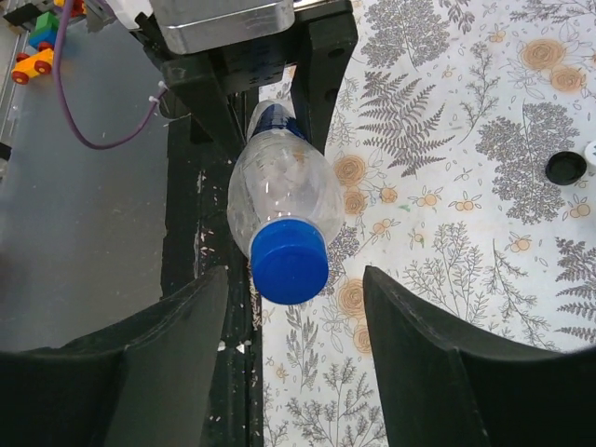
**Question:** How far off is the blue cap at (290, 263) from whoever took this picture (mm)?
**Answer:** approx. 134 mm

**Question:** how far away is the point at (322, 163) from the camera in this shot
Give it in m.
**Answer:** approx. 0.185 m

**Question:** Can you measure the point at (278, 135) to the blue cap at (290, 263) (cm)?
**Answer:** approx. 8.7 cm

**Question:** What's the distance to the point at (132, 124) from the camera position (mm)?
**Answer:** approx. 589 mm

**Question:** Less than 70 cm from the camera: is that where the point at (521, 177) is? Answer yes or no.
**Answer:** yes

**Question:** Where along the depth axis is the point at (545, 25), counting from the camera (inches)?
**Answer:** approx. 15.5 in

